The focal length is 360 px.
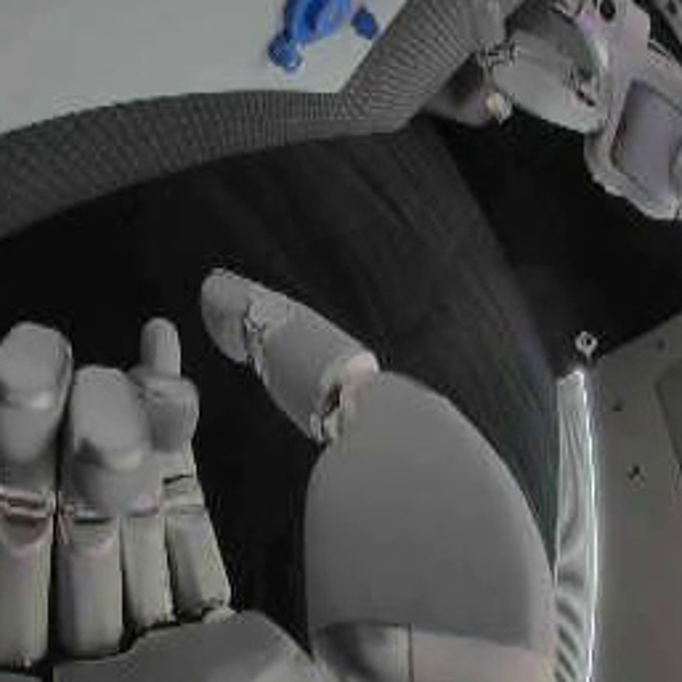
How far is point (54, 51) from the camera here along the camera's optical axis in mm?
109

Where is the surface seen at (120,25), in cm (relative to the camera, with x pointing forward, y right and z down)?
(13.0, -9.4, -13.1)

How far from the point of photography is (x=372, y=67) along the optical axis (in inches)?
16.37

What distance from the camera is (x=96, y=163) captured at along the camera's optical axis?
18.8 cm

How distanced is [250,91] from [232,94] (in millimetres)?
23

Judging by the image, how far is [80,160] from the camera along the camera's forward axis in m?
0.175

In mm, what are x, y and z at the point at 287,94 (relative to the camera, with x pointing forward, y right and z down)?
(325, -41, -195)

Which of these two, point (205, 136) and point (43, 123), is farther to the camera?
point (205, 136)

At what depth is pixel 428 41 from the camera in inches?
18.15

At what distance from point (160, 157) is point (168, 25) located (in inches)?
4.15

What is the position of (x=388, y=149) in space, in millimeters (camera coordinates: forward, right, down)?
(1861, 283, -806)

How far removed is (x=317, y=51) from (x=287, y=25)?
0.076 meters

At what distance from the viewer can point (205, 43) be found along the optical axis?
0.188 m

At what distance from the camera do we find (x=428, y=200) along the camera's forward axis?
2028 mm

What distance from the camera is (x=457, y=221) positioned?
7.502 ft

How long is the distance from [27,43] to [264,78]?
0.200m

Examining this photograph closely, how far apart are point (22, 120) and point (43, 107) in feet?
0.040

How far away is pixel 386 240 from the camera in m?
1.502

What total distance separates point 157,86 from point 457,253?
208.7 cm
